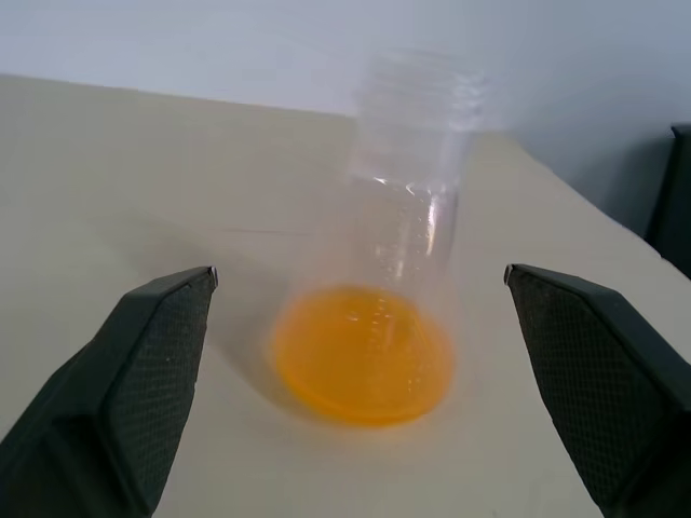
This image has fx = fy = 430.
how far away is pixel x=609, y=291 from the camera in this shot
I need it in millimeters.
76 millimeters
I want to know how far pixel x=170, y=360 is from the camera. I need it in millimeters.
74 millimeters
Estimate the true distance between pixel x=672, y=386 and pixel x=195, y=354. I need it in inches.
3.2 inches
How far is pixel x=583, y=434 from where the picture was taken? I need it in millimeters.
72 millimeters
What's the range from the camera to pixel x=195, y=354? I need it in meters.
0.089 meters
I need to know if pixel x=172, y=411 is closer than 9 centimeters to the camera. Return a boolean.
true
